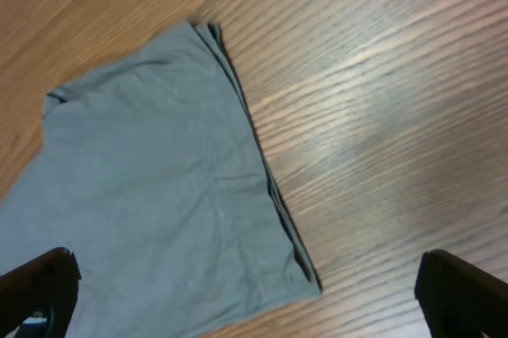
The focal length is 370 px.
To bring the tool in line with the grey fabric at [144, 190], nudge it left.
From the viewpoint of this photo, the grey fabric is 0.416 metres away.
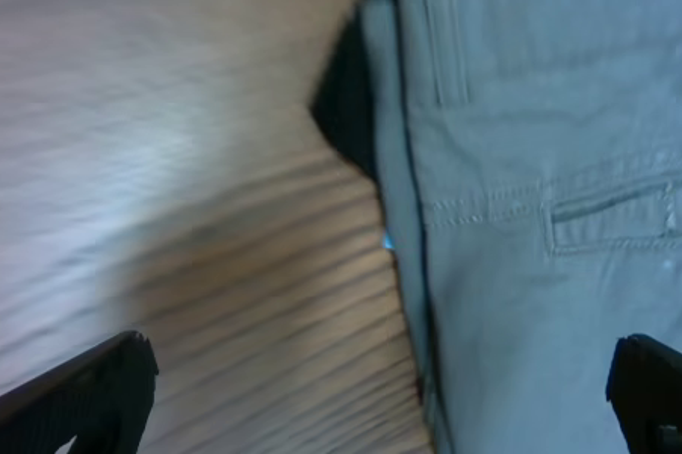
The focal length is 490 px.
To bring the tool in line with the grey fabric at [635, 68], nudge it right.
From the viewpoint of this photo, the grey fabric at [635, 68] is 0.200 metres away.
